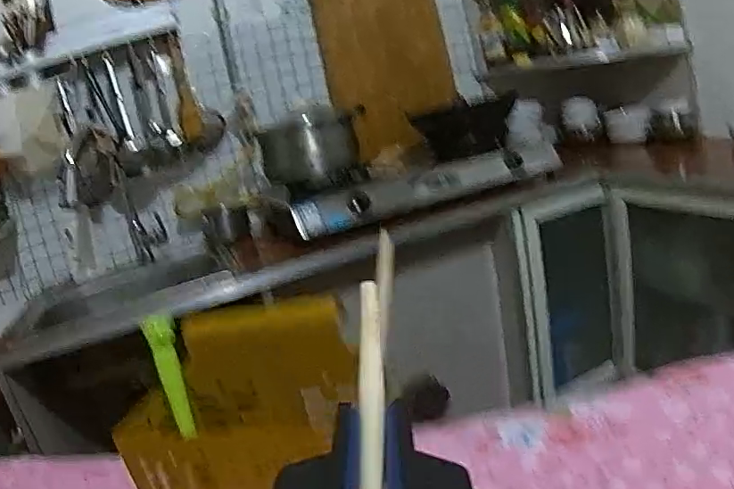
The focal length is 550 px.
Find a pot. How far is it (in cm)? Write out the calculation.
Location: (309, 147)
Edge pixels: (258, 141), (359, 148)
Size in the image = √((359 - 258)² + (148 - 141)²) = 101 px
Physical size ≈ 24.3 cm
Distance from the camera = focal length × physical size / size in the image = 550 × 24.3 / 101 = 132.3 cm
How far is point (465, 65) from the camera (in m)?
1.76
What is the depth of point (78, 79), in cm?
128.0
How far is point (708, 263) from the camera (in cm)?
111.0
